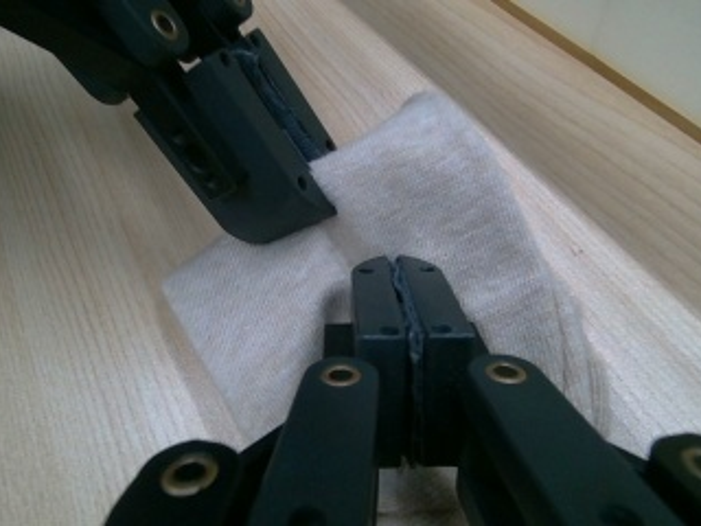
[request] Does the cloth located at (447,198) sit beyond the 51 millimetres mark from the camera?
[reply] Yes
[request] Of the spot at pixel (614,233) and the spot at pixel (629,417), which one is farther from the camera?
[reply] The spot at pixel (614,233)
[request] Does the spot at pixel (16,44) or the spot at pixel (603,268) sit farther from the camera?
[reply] The spot at pixel (16,44)
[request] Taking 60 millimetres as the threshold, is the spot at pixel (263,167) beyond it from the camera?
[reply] Yes
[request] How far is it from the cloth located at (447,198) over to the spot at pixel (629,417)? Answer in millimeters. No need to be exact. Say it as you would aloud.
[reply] Sixty-five millimetres
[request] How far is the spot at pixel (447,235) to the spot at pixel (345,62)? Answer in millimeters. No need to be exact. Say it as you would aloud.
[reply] One hundred nine millimetres
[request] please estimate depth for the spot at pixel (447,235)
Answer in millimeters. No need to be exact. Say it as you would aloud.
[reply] Ninety millimetres
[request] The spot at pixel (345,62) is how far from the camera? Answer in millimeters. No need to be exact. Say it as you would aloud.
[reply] One hundred seventy-three millimetres
